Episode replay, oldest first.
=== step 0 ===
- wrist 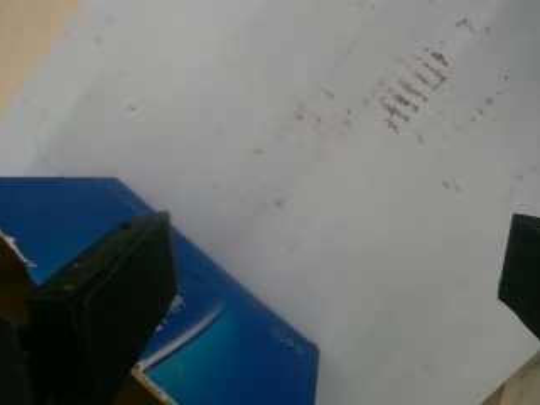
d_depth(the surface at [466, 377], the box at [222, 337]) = 7.0cm
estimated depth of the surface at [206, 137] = 33.2cm
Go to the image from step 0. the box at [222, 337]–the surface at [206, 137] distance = 17.2cm
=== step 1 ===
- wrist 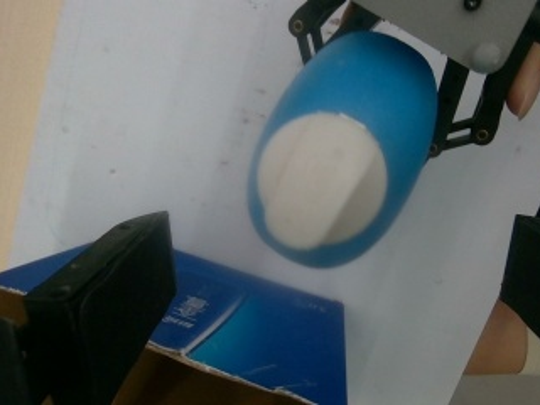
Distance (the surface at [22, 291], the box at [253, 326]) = 15.4cm
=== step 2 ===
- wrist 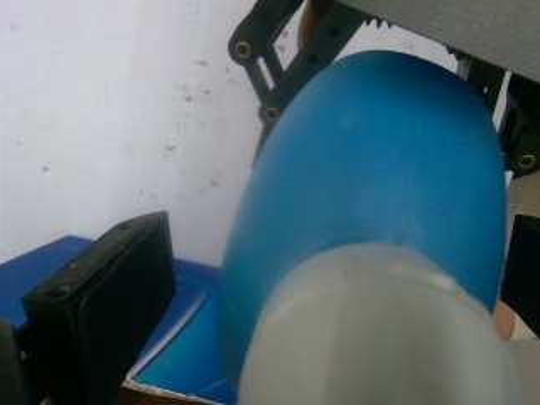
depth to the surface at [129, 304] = 7.8cm
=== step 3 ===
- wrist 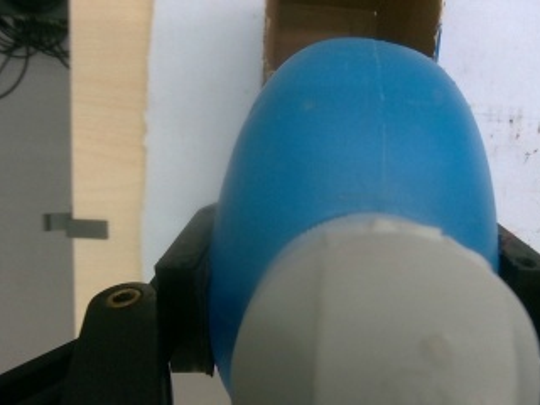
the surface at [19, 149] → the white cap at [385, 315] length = 124.3cm
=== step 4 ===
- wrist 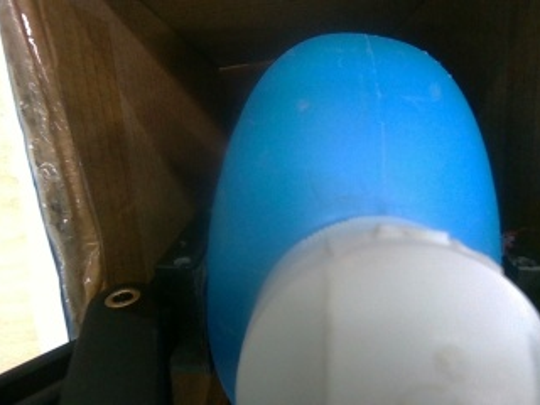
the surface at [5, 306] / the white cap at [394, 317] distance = 30.0cm
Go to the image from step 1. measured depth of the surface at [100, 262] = 7.4cm
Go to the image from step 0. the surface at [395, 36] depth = 29.8cm
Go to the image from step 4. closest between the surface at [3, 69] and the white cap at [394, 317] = the white cap at [394, 317]
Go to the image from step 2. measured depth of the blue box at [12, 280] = 27.1cm
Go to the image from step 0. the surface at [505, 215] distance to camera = 29.8cm
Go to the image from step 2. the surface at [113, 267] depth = 7.4cm
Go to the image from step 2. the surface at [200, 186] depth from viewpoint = 34.6cm
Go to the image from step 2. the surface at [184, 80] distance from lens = 32.5cm
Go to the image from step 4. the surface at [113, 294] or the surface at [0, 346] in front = the surface at [113, 294]
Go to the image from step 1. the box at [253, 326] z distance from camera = 28.4cm
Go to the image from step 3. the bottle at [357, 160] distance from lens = 8.2cm
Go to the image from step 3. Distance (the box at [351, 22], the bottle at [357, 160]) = 31.9cm
